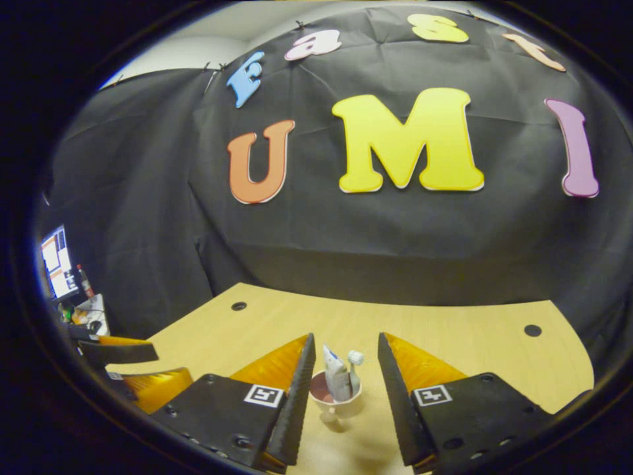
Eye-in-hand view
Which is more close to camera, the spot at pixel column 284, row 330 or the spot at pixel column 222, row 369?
Looks like the spot at pixel column 222, row 369.
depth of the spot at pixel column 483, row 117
Around 29 cm.
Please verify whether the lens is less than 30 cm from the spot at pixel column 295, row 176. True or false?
False
